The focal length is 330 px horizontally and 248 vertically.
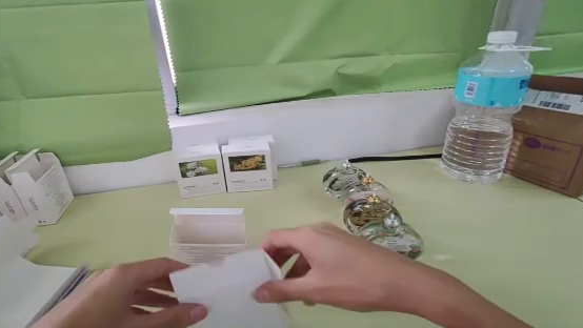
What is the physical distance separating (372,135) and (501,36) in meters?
0.30

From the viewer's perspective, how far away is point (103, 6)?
0.40 metres

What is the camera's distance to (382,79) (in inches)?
28.68

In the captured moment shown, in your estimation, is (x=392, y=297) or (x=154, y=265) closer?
(x=392, y=297)

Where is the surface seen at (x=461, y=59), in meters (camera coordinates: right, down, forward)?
(0.373, -0.308, 0.745)

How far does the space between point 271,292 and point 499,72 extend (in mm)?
475

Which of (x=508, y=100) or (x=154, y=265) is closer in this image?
(x=154, y=265)

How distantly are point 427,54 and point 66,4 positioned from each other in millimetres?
710

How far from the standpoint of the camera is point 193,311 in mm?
288

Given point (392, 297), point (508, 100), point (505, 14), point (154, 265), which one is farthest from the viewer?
point (505, 14)

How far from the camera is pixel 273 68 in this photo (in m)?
0.63

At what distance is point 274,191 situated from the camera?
61.4 cm

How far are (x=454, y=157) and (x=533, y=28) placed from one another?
16.33 inches

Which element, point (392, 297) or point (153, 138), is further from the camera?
point (153, 138)

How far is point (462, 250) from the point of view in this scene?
0.50m

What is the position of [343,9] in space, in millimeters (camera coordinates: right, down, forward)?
(104, -391, 585)

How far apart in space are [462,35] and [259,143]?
0.55 m

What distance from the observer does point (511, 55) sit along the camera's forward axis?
491 mm

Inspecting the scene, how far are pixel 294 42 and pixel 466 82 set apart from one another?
0.999ft

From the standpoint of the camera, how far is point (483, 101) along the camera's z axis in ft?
1.69

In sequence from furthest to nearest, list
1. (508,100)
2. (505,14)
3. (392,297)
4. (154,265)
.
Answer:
(505,14)
(508,100)
(154,265)
(392,297)

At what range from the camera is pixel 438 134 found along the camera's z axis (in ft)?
2.38

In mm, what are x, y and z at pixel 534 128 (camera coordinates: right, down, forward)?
(372, -81, 577)
